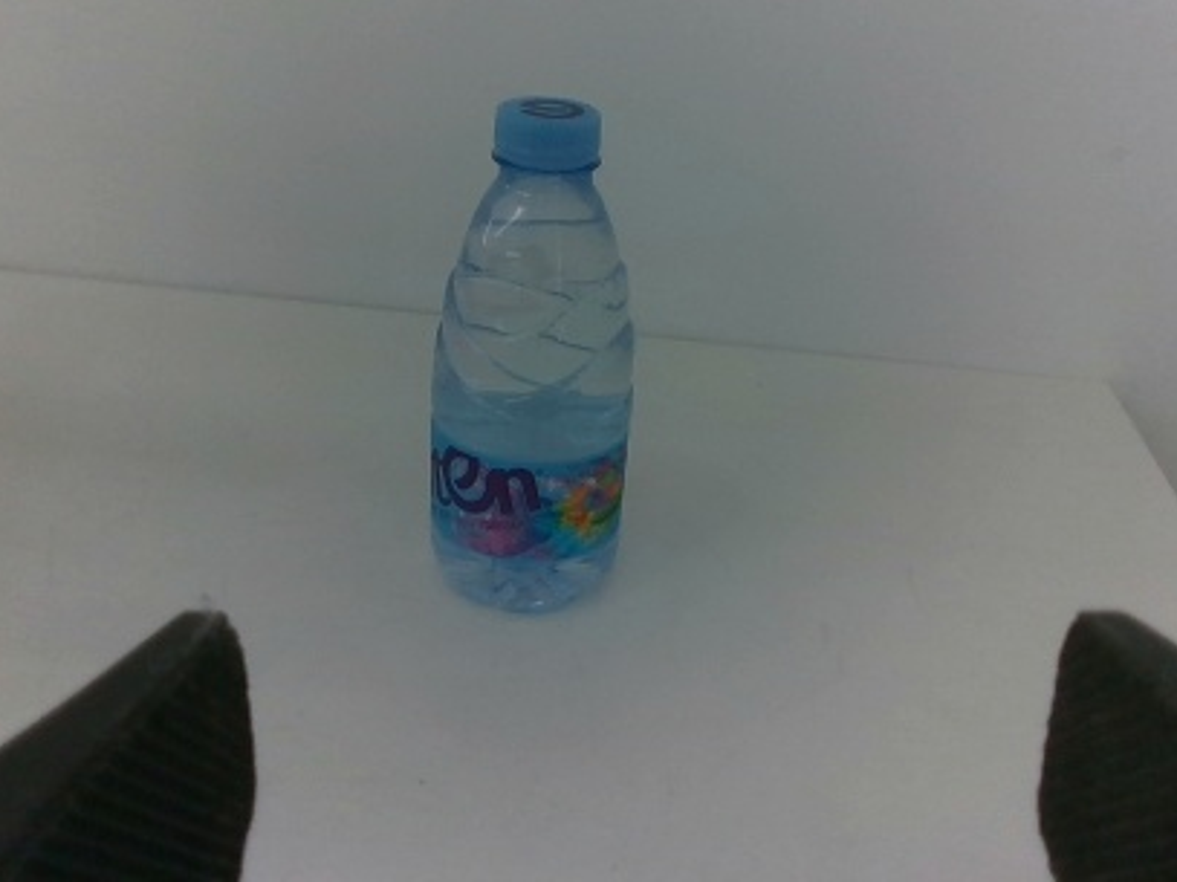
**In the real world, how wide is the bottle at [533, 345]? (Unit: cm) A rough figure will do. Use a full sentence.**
From the image, the width of the bottle at [533, 345] is estimated at 6 cm.

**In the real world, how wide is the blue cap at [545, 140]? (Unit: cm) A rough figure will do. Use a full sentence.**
From the image, the width of the blue cap at [545, 140] is estimated at 3 cm.

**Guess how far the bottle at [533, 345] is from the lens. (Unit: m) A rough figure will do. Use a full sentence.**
Measured from the camera, the bottle at [533, 345] is 0.40 m away.

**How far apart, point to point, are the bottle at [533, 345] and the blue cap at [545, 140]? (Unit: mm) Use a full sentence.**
The 3D distance between the bottle at [533, 345] and the blue cap at [545, 140] comes to 62 mm.

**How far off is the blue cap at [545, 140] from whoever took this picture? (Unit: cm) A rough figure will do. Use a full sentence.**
In this image, the depth of the blue cap at [545, 140] is roughly 38 cm.

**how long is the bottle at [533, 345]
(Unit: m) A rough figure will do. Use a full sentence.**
A ruler laid along the bottle at [533, 345] would read about 0.17 m.

